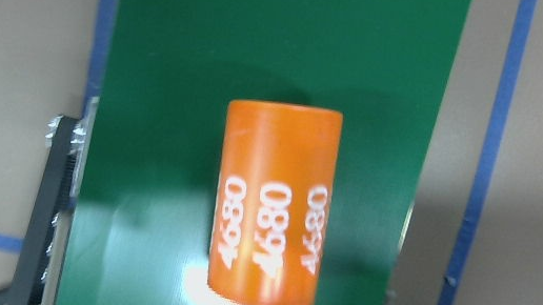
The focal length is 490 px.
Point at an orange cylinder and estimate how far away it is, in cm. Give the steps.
Pixel: (280, 146)
Edge pixels: (216, 200), (327, 215)
Span in pixels = √((327 − 216)² + (215 − 200)²) = 112 px
Actual span ≈ 4.2 cm
Distance = focal length × actual span / span in pixels = 490 × 4.2 / 112 = 18.4 cm
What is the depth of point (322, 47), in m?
0.214
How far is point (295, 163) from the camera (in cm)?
17.3
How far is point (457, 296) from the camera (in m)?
0.306
